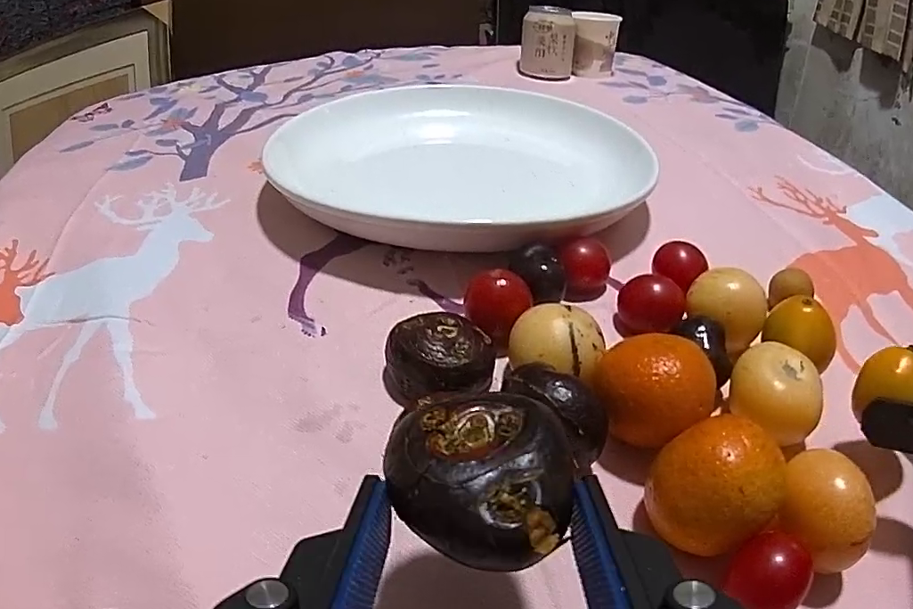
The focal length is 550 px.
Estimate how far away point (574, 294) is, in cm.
27.0
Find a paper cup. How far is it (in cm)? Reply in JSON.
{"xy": [598, 32], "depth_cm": 59.2}
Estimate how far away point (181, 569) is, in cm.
14.7
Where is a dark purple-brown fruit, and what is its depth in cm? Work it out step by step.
Pixel: (478, 475)
Edge pixels: (386, 482), (572, 482)
Span in pixels = 572 − 386 = 186 px
True span ≈ 3.9 cm
Depth = focal length × true span ÷ span in pixels = 550 × 3.9 ÷ 186 = 11.5 cm
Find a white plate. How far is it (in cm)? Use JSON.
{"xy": [439, 165], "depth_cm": 36.7}
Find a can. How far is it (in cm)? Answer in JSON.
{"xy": [548, 28], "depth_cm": 56.8}
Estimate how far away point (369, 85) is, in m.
0.556
